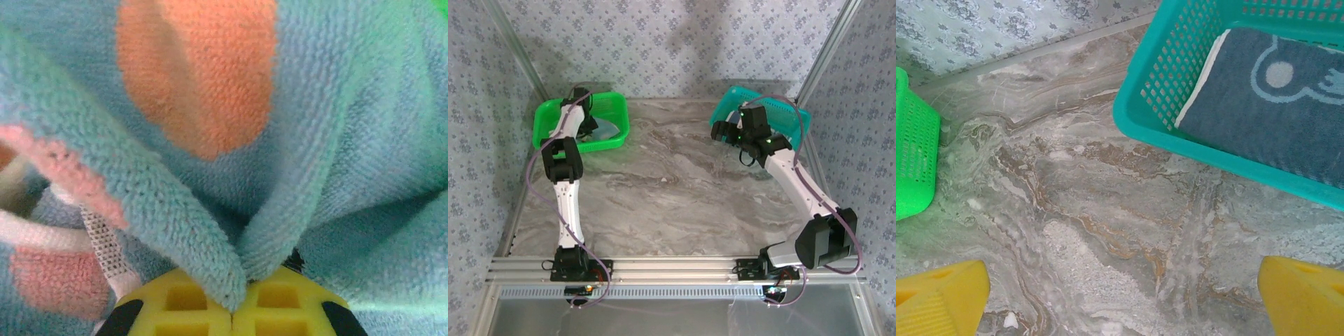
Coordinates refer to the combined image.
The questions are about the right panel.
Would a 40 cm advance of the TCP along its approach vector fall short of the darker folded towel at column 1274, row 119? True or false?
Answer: false
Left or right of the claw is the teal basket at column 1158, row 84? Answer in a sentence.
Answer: To bring the tool in line with the teal basket at column 1158, row 84, nudge it right.
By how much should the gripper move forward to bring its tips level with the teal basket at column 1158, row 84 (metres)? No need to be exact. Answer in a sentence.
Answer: The approach-axis offset between the TCP and the teal basket at column 1158, row 84 is 0.23 m.
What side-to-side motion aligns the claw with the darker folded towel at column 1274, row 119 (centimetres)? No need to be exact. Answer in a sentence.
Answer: To line the gripper up with the darker folded towel at column 1274, row 119, it needs to move 15 cm right.
